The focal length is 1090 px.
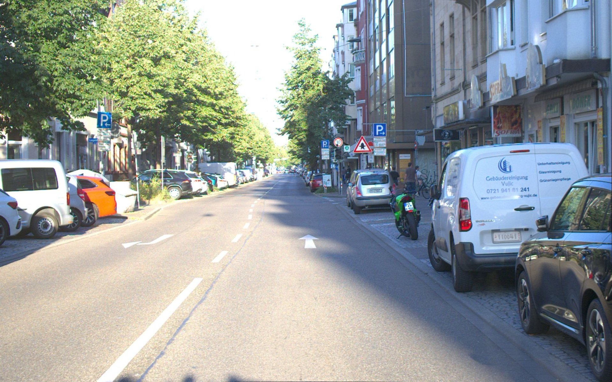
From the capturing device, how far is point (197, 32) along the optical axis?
228ft

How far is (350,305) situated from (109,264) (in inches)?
266

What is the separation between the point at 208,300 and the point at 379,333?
3.27 m

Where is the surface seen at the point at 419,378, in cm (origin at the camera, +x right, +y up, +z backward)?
(88, -145, -834)

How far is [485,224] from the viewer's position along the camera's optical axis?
13.2 meters

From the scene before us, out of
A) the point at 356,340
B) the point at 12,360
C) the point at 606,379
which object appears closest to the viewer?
the point at 606,379

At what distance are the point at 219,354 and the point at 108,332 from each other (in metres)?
1.73

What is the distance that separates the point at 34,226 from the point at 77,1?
1072cm

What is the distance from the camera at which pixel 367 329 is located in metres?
10.9

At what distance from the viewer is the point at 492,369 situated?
8833mm

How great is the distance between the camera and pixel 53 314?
1189cm

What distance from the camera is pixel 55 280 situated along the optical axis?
15.7m

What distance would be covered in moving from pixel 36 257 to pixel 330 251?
226 inches

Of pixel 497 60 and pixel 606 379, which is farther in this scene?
pixel 497 60

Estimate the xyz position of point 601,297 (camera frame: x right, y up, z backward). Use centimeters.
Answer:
(209, -77, -767)

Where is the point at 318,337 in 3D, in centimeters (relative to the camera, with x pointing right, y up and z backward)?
(14, -141, -1028)

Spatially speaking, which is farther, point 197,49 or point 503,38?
point 197,49

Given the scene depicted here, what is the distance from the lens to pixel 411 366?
887 cm

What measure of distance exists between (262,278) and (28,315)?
190 inches

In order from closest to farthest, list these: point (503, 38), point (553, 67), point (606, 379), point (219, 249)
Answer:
point (606, 379) < point (219, 249) < point (553, 67) < point (503, 38)

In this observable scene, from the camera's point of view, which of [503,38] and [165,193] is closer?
[503,38]

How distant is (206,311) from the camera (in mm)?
12277

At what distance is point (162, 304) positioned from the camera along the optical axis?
12869mm
